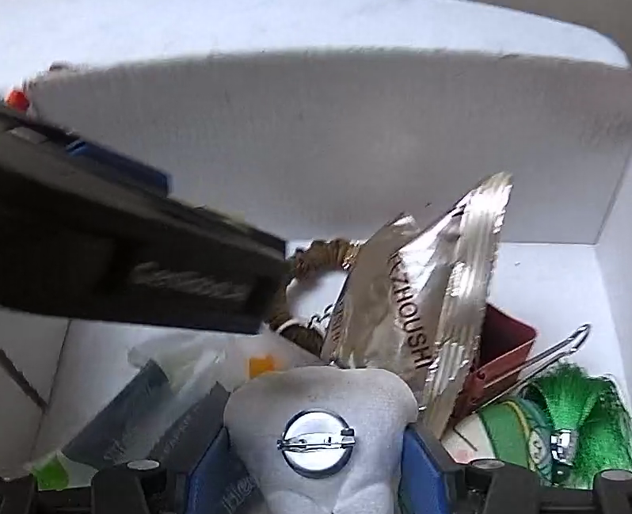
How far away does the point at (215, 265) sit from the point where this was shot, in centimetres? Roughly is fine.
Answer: around 11 cm
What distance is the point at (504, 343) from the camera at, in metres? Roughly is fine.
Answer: around 0.21 m
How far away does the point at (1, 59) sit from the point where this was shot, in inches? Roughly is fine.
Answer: around 18 in
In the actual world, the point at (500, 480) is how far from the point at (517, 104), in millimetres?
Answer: around 182 mm
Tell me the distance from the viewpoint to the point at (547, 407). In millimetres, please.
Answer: around 206 mm
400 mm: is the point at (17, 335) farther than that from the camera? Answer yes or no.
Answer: no
